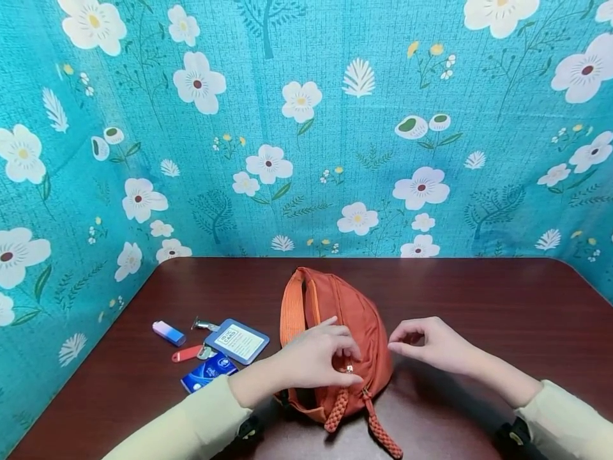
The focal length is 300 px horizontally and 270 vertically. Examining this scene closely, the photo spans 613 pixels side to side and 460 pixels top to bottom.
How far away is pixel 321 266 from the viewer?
78.4cm

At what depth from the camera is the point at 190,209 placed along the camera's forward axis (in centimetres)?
70.4

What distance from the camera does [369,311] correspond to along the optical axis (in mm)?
529

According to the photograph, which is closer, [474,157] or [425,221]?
[474,157]

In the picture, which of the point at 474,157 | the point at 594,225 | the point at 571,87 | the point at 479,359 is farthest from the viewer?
the point at 594,225

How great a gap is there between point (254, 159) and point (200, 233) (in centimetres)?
27.8

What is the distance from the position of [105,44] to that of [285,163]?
36.4 cm

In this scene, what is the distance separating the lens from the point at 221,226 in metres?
0.729

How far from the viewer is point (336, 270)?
2.493ft

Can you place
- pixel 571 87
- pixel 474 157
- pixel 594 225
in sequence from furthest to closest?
1. pixel 594 225
2. pixel 474 157
3. pixel 571 87

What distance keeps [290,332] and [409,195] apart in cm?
40.3

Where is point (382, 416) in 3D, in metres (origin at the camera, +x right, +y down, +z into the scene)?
(0.112, 0.304, 0.441)

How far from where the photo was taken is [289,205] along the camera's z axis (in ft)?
2.182

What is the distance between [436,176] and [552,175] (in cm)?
22.1

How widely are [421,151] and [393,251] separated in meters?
0.279

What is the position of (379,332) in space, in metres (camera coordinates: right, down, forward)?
(0.123, 0.192, 0.504)

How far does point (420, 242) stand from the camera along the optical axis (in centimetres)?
72.7

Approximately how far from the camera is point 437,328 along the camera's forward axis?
406mm

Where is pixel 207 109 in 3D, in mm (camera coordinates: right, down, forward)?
(-176, -239, 545)

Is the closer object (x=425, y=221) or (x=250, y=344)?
(x=250, y=344)

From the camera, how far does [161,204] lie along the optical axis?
0.706 meters

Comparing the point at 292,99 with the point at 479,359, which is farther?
the point at 292,99

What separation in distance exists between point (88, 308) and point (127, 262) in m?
0.119
